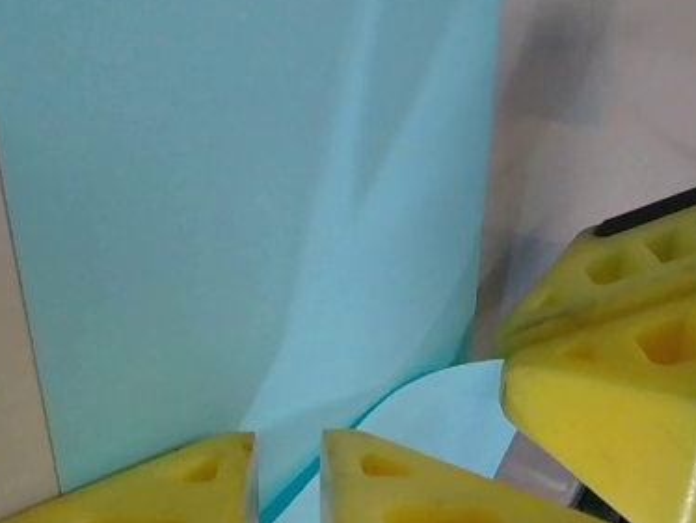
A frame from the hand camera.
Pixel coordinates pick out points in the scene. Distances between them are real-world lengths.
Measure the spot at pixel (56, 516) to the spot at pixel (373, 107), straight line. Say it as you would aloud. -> Seven centimetres
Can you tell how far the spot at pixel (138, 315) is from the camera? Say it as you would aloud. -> Eight centimetres
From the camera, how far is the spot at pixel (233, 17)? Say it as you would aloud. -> Eight centimetres
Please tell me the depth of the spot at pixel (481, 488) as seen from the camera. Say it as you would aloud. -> Eight centimetres
